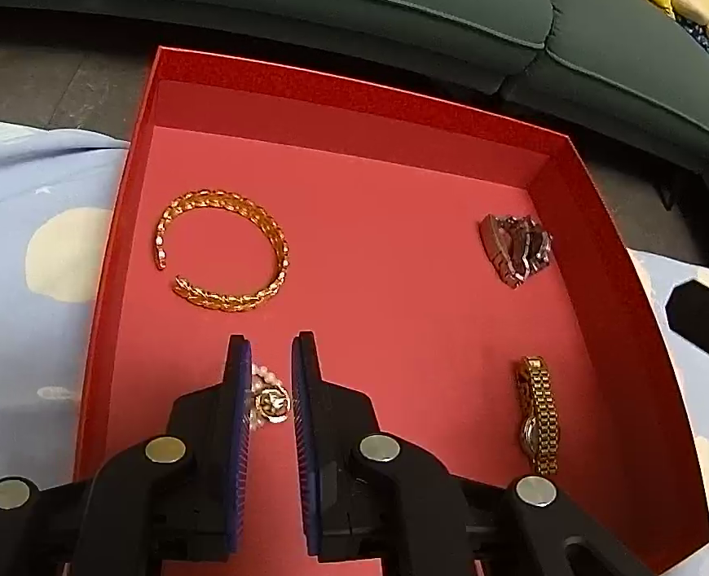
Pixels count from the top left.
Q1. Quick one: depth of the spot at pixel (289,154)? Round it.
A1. 25 centimeters.

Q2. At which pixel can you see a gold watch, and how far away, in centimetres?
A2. (538,414), 21 centimeters

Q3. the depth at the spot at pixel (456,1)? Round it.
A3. Approximately 64 centimeters.

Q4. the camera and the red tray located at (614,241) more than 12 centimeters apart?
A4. yes

